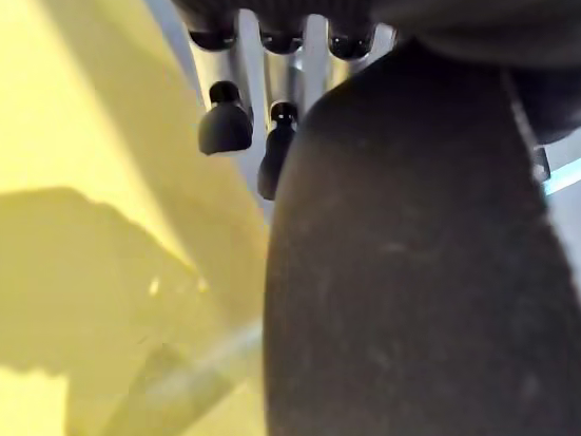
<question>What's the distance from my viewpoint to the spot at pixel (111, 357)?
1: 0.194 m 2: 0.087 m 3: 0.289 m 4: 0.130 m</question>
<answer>4</answer>
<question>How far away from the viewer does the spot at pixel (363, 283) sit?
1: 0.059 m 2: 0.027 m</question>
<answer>1</answer>
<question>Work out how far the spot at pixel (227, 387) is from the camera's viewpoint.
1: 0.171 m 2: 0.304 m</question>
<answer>1</answer>
